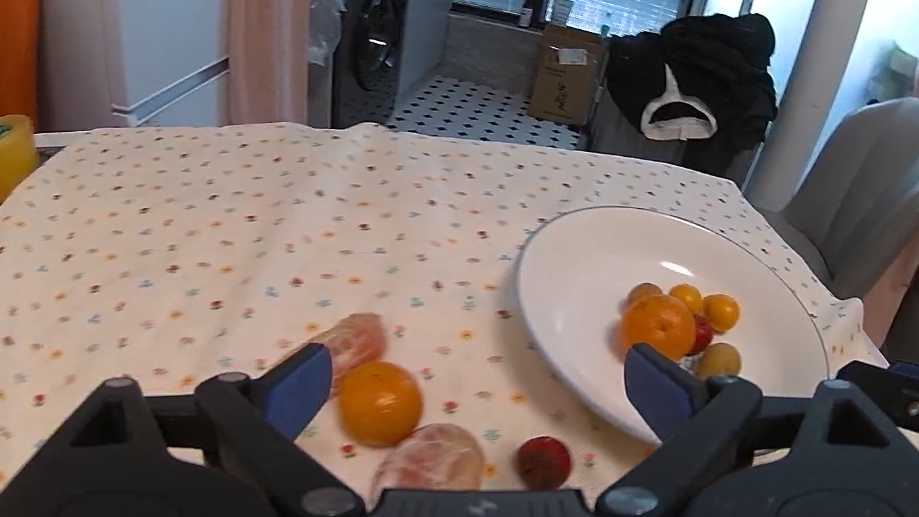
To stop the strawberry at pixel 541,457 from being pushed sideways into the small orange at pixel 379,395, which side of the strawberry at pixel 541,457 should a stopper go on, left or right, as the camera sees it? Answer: Left.
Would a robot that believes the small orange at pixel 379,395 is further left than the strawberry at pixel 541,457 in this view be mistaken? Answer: No.
